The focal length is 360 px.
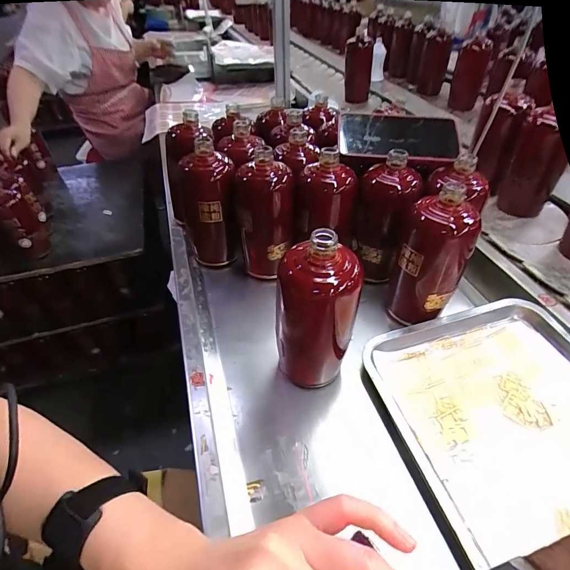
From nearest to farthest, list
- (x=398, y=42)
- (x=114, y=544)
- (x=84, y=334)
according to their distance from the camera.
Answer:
(x=114, y=544), (x=84, y=334), (x=398, y=42)

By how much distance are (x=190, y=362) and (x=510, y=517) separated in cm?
35.8

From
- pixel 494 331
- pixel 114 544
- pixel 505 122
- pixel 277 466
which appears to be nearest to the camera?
pixel 114 544

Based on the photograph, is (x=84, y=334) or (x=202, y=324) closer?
(x=202, y=324)

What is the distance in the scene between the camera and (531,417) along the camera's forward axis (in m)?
0.387

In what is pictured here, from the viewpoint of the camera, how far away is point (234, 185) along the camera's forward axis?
1.683 feet

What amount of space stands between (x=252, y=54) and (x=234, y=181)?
48.89 inches

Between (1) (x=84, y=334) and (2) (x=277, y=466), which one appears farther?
(1) (x=84, y=334)

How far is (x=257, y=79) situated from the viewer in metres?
1.386

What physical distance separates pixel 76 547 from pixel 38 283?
0.927m

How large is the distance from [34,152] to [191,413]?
1.125 metres

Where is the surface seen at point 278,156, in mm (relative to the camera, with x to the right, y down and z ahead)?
(-10, -194, 544)

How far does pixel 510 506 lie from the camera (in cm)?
32.4

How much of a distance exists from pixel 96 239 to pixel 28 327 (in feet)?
1.028

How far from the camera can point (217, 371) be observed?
438mm

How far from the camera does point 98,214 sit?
1026 mm

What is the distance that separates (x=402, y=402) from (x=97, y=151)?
57.78 inches

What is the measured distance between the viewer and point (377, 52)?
1223 mm

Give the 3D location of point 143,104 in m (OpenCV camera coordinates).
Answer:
(-0.537, -0.686, 1.371)

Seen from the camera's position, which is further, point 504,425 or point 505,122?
point 505,122

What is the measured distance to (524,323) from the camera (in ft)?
1.558

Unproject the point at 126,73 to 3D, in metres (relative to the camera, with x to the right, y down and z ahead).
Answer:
(-0.535, -0.713, 1.216)

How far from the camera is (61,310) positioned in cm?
100.5
